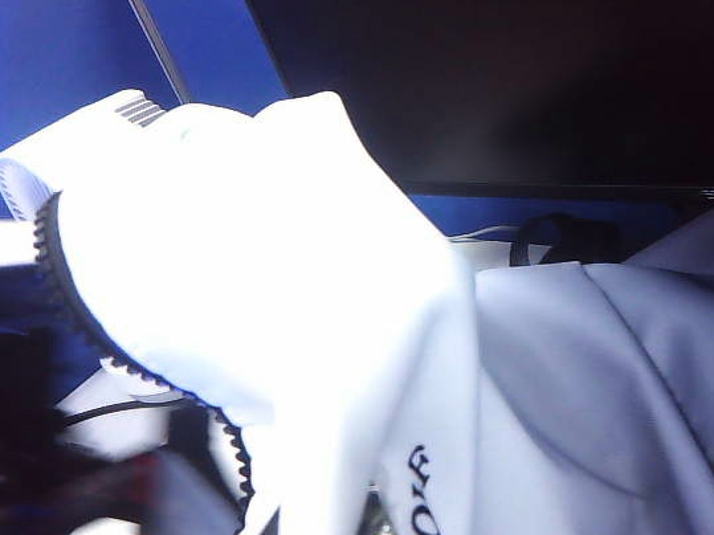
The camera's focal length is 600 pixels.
Along the optical axis, what's the offset from the point at <629, 160> to the point at <74, 28>? [centimeters] Reply in plain English.
Close to 40.3 cm.
Guess how far the point at <566, 109> is from the lens. [centimeters] Reply in plain English.
The camera is 34.7 cm from the point at <566, 109>.
Let me know the depth of the point at <444, 16>. [centimeters] Reply in plain English.
I'd say 35.6 cm.
depth from camera for the point at <73, 151>
[centimeters] Reply in plain English.
I'd estimate 59.4 cm.
In this picture, how far from the camera is the point at <358, 53>? [centimeters] Reply in plain English.
It's roughly 41.2 cm from the lens.
